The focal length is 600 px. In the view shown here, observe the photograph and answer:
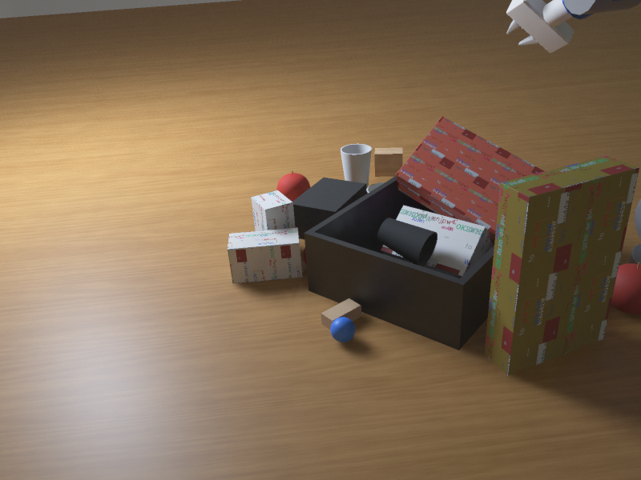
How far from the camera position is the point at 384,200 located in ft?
3.92

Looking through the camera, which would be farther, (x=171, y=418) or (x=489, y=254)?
(x=489, y=254)

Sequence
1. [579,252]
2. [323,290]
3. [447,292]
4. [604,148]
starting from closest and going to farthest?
[579,252], [447,292], [323,290], [604,148]

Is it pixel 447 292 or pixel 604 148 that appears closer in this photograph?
pixel 447 292

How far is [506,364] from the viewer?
0.86 metres

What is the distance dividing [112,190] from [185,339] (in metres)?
0.73

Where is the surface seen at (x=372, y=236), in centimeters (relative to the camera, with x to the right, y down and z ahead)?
(10.5, -0.7, 119.7)

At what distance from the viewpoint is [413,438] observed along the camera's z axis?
2.533ft

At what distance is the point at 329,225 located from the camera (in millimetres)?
1065

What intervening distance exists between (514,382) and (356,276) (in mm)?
296

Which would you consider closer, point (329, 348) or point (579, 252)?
point (579, 252)

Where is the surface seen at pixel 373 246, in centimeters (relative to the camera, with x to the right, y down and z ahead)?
(10.8, 1.4, 121.0)

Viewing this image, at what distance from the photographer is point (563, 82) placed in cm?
223.7

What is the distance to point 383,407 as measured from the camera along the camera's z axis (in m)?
0.82

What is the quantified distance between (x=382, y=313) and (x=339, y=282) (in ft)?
0.31

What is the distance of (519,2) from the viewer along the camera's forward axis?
1.26 meters

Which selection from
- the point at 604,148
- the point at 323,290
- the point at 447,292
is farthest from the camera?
the point at 604,148

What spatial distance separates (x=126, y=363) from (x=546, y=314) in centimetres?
63.4

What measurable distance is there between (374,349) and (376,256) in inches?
5.73

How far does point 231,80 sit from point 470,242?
5.926 ft

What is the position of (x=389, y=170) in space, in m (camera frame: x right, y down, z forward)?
(0.177, -0.179, 1.528)

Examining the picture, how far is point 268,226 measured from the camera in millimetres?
1150

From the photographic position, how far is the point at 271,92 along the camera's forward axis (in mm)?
2350
